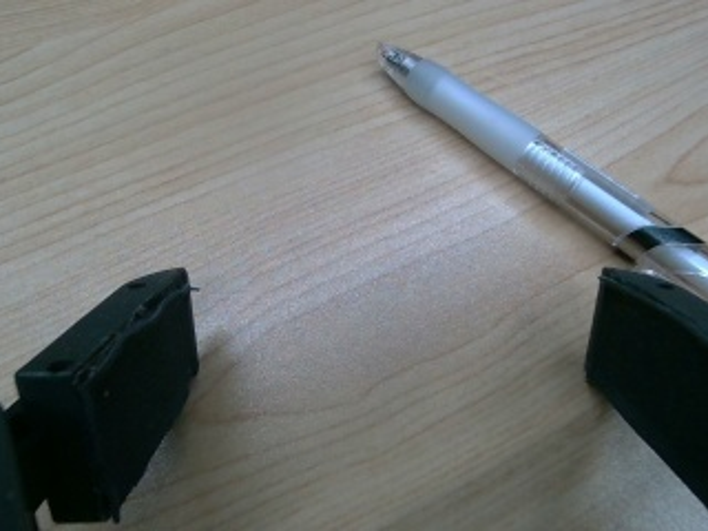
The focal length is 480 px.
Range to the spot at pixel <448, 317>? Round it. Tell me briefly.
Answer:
Somewhere near 11 centimetres.
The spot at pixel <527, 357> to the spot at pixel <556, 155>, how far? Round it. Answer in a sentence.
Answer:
I get 5 centimetres.
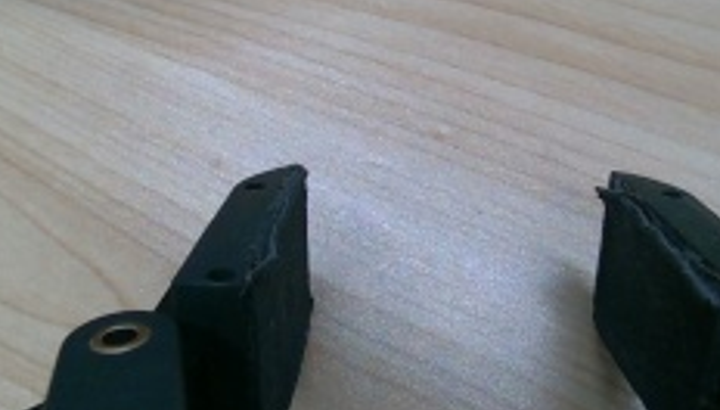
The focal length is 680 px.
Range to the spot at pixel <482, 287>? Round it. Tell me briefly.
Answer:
Somewhere near 11 centimetres.
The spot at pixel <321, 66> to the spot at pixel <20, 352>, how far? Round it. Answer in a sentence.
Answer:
I get 7 centimetres.
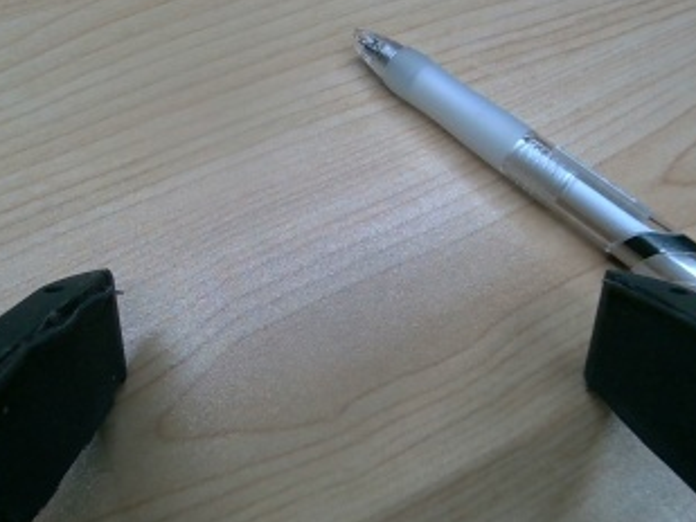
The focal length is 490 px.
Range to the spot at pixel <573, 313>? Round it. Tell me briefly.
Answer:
Somewhere near 11 centimetres.
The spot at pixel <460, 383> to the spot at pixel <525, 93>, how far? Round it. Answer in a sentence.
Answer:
I get 8 centimetres.
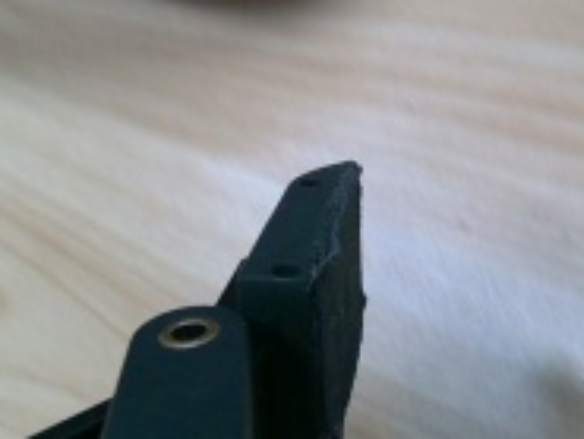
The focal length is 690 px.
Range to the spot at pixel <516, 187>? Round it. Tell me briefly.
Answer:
Somewhere near 14 centimetres.
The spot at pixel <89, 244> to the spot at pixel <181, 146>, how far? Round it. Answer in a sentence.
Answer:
I get 3 centimetres.
